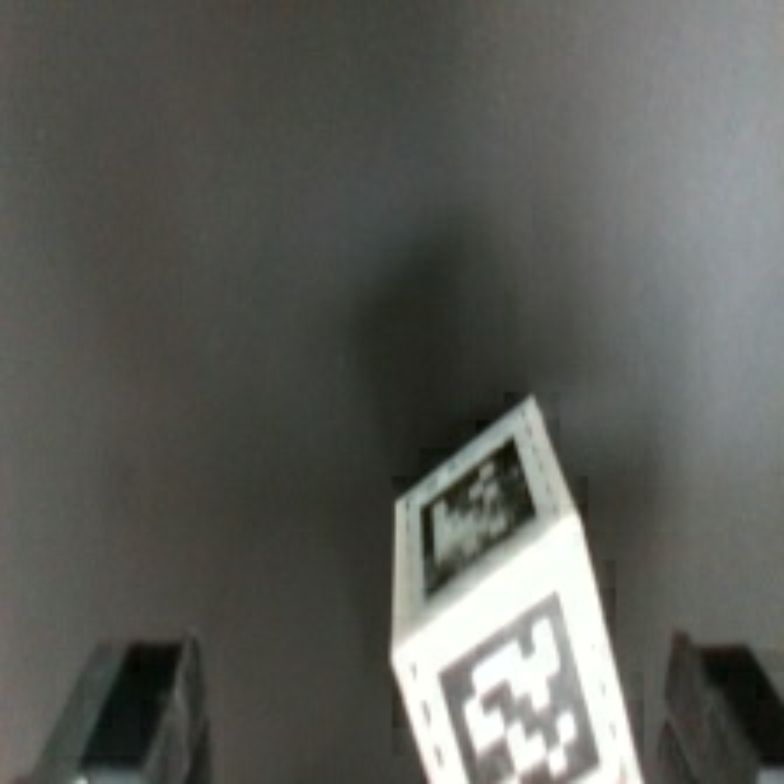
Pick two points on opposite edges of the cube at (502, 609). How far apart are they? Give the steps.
Physical span ≈ 3.0 cm
Endpoints: (392, 635), (593, 588)
Span in the image = sqrt((593 - 392)^2 + (635 - 588)^2) = 206 px
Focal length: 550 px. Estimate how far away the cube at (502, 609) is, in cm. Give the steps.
Depth = focal length * physical span / span in the image = 550 * 3.0 / 206 = 8.0 cm
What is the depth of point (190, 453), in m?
0.112
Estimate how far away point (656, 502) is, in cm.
11.2
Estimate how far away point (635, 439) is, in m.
0.110
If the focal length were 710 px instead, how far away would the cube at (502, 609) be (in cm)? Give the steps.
Depth = focal length * physical span / span in the image = 710 * 3.0 / 206 = 10.3 cm
